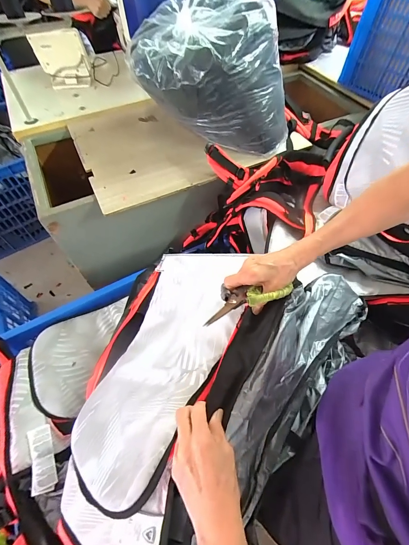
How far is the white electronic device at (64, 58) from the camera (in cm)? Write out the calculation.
Opposite edges: (34, 53), (94, 54)
Real span ≈ 22.4 cm
Apparent span = √((94 - 34)² + (54 - 53)²) = 60 px
Focal length ≈ 260 px
Depth = focal length · real span / apparent span = 260 · 22.4 / 60 = 97.1 cm
